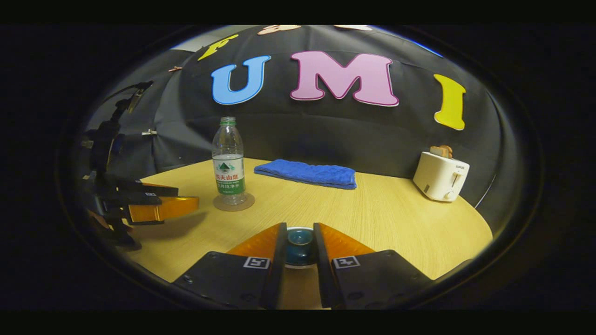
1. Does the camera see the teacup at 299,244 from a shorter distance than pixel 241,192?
Yes
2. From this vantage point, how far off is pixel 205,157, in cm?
69.9 cm
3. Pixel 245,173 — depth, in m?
0.472 m
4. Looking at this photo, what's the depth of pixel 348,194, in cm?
37.1 cm
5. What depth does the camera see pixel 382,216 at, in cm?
26.4 cm
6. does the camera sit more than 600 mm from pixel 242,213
No
